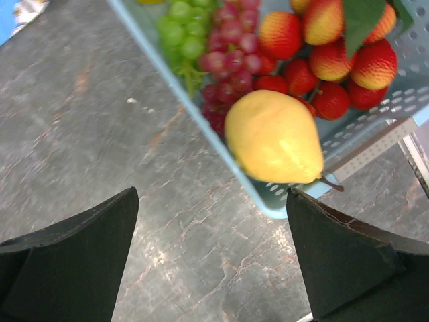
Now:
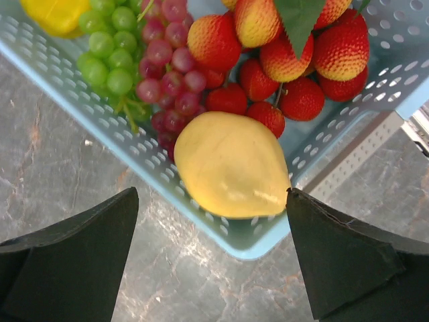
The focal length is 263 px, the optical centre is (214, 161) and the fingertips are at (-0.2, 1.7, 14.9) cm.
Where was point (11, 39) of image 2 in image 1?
out of view
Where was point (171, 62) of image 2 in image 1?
[238, 43]
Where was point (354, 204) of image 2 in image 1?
[351, 201]
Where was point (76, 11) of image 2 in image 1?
out of view
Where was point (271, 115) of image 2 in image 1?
[308, 106]
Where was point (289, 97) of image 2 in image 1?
[323, 96]
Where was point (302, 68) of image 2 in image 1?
[344, 71]
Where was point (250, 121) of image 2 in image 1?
[300, 104]
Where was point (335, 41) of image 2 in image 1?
[374, 55]
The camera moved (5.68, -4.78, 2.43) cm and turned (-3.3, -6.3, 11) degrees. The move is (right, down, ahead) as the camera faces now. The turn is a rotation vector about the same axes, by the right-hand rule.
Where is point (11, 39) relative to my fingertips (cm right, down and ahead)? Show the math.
In image 1: out of view, so can't triangulate
Depth by eye ≈ 17.9 cm
Right of the camera ≈ -14.0 cm
Down from the camera ≈ -8.4 cm
Offset = (right, down, depth) - fingertips = (-14.0, -8.4, 17.9) - (-0.2, 1.7, 14.9) = (-13.8, -10.1, 3.0) cm
Between the fingers? no
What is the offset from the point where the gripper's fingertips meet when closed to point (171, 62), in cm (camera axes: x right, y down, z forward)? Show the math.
In image 1: (238, 43)
Lens distortion: small
Without the rotation = (238, 43) rotated by (3.3, 6.3, -11) degrees = (243, 17)
Shift in x = 243 - 171 = 72 px
Pixels from centre = 243 - 214 = 29 px
Depth = (focal length × move right - pixels from centre × move ahead) / shift = (263 × 5.68 - 29 × 2.43) / 72 = (1493.84 - 70.47) / 72 = 1423.37 / 72 = 19.8 cm
Right of the camera = (x - centre x) × depth / focal length = (171 - 214) × 19.8 / 263 = -3.2 cm
Down from the camera = (y - centre y) × depth / focal length = (62 - 161) × 19.8 / 263 = -7.5 cm
Offset = (right, down, depth) - fingertips = (-3.2, -7.5, 19.8) - (-0.2, 1.7, 14.9) = (-3.0, -9.2, 4.9) cm
Between the fingers? no
